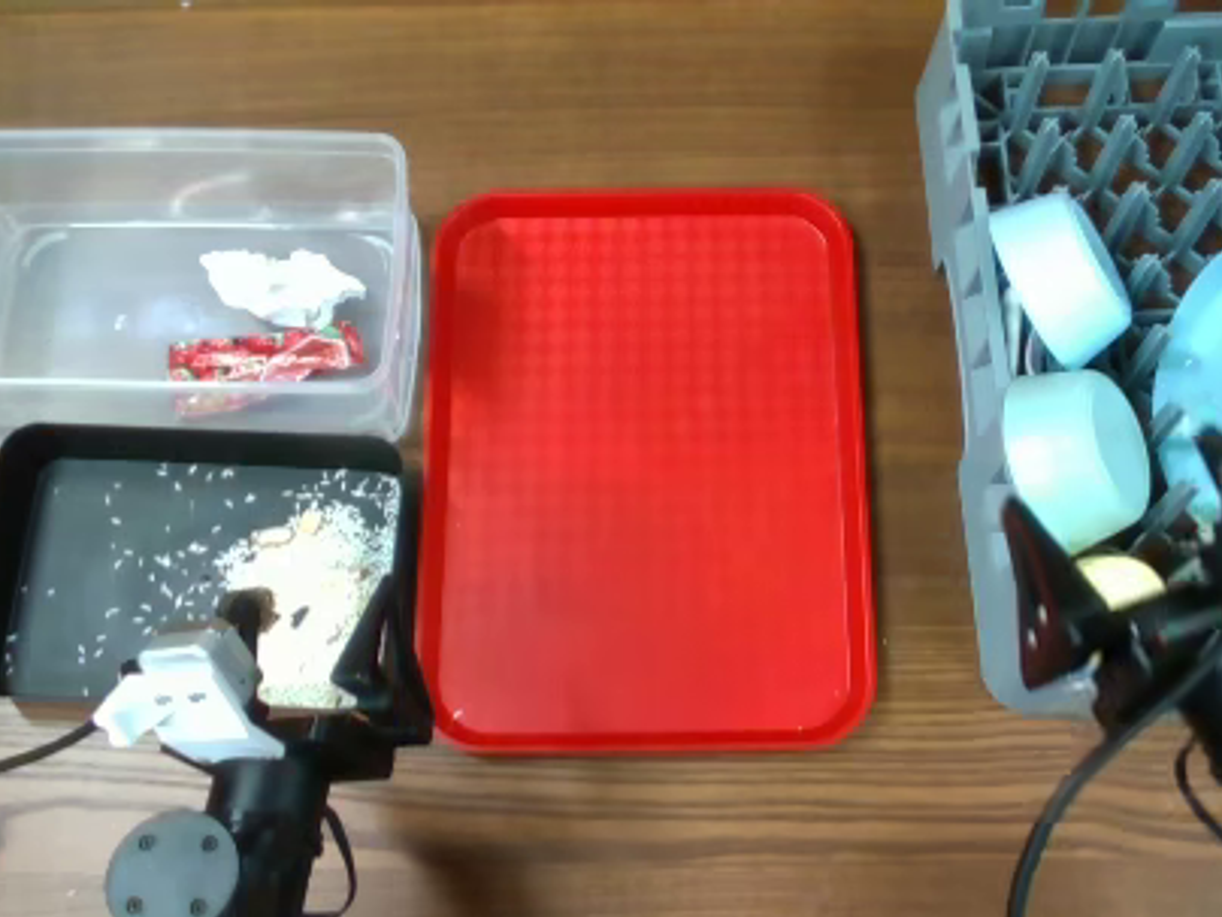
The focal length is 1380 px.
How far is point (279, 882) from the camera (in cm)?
66.0
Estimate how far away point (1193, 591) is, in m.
0.539
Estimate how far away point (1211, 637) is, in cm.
53.1
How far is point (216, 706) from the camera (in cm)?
69.6
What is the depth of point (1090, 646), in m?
0.542
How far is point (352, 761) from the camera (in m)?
0.696
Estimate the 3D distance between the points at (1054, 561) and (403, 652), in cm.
34.4
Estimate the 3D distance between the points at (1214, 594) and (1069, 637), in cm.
6.1
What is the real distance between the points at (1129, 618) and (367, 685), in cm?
35.9
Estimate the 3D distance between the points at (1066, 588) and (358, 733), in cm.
37.0
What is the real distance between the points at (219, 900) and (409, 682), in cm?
17.2
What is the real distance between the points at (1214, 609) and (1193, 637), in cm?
1.5
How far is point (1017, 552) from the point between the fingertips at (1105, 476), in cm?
5.6
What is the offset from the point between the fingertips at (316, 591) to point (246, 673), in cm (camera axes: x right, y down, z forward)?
-4.2, 4.6, 1.3
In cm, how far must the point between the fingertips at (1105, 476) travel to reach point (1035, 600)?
6.7
